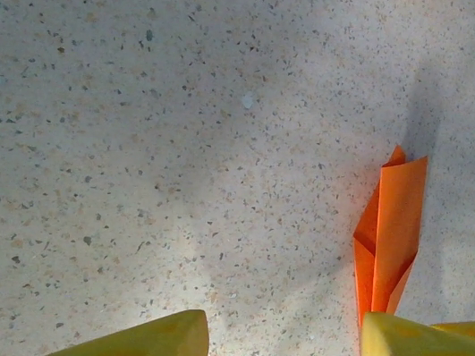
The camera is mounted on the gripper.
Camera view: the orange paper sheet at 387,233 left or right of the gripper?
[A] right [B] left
A
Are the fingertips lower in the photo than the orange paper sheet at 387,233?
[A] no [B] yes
B
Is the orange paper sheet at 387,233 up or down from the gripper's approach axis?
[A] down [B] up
A
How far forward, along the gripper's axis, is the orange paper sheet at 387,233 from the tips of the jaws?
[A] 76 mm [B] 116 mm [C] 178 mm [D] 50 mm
C
